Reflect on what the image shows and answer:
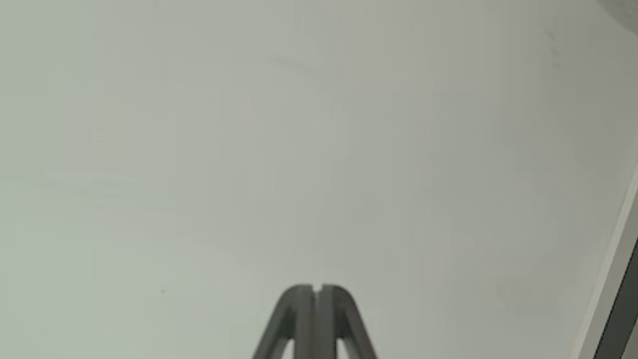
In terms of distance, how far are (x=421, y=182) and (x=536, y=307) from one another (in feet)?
0.73

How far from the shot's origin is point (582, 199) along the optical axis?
2.149ft

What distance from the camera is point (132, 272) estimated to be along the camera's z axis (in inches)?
24.78

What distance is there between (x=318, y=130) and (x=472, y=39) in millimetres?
176

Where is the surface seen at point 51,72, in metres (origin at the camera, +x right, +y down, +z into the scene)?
(-0.253, -0.101, 0.565)

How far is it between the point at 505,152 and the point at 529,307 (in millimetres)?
206

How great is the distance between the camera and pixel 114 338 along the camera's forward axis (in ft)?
2.12

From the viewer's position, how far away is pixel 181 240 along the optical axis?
24.87 inches

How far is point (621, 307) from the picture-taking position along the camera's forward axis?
0.71 m

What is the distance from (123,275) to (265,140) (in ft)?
0.69

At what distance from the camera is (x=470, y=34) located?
58.6cm

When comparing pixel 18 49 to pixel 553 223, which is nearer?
pixel 18 49

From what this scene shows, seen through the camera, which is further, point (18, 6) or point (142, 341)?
point (142, 341)

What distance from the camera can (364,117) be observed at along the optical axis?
0.61m

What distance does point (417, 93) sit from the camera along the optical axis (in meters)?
0.61

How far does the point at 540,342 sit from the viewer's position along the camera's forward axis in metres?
0.73

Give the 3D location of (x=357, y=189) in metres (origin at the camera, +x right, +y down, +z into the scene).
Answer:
(0.040, 0.012, 0.643)

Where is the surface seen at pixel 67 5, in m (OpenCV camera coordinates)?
(-0.234, -0.161, 0.558)

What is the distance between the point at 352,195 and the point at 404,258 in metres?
0.10

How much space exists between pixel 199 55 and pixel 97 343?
0.33m
